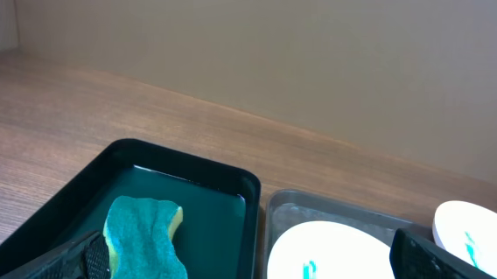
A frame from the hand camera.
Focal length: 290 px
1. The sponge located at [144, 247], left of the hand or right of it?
I'm going with left.
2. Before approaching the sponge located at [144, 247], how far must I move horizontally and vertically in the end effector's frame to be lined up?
Move 88 mm left and 111 mm down.
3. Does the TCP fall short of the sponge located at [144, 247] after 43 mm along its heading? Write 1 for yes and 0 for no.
1
